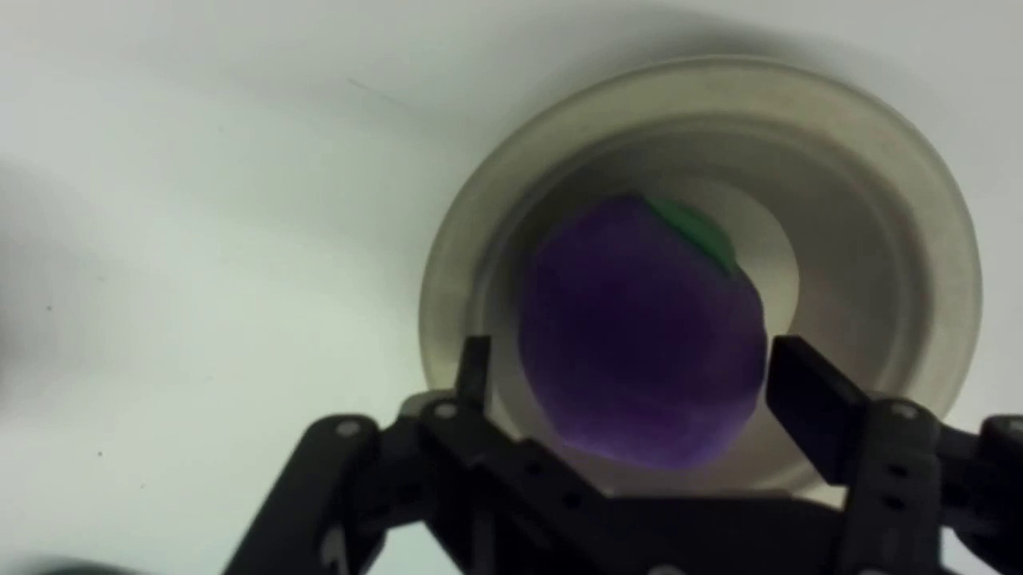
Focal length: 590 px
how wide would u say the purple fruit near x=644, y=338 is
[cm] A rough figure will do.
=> 7
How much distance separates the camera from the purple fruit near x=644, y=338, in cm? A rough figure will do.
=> 15
